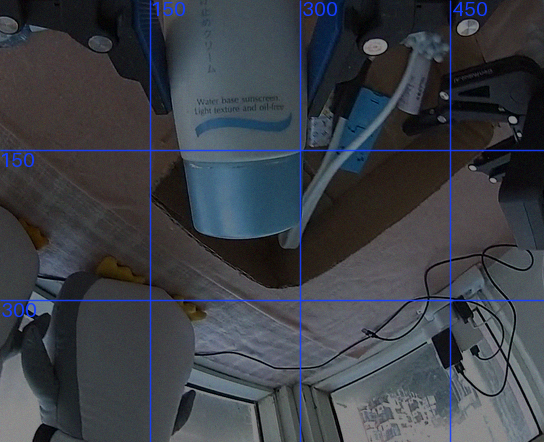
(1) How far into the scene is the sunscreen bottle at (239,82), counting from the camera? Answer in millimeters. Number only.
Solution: 88
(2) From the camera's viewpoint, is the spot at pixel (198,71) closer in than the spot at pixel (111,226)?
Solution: yes
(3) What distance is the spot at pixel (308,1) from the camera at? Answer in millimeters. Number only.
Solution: 200
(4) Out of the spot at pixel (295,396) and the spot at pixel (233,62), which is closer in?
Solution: spot at pixel (233,62)
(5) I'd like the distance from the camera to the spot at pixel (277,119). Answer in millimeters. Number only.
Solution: 97
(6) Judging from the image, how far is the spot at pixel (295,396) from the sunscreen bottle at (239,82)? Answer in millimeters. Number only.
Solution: 662
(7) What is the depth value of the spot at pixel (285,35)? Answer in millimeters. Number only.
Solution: 87
